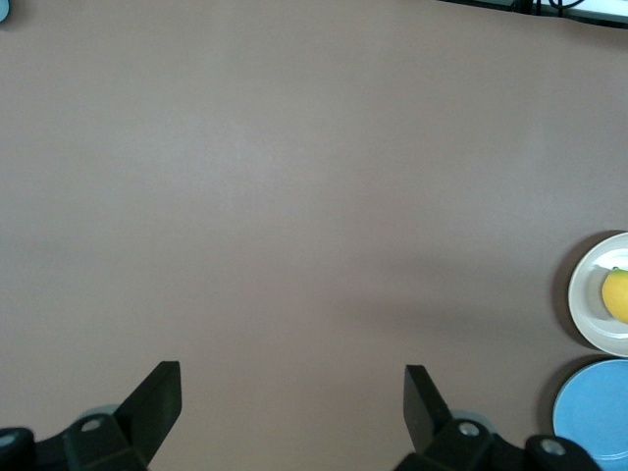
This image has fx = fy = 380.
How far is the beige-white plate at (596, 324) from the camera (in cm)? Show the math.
Physical span ≈ 16.5 cm
Edges: (598, 244), (598, 347)
Span in pixels = 347 − 244 = 103 px
Distance = focal length × physical span / span in pixels = 380 × 16.5 / 103 = 60.9 cm
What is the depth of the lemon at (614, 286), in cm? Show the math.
Physical span ≈ 7.6 cm
Edges: (614, 268), (614, 317)
Span in pixels = 317 − 268 = 49 px
Distance = focal length × physical span / span in pixels = 380 × 7.6 / 49 = 58.9 cm
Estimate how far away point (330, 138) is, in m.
0.607
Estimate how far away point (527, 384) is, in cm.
62.5
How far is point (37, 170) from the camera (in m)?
0.627
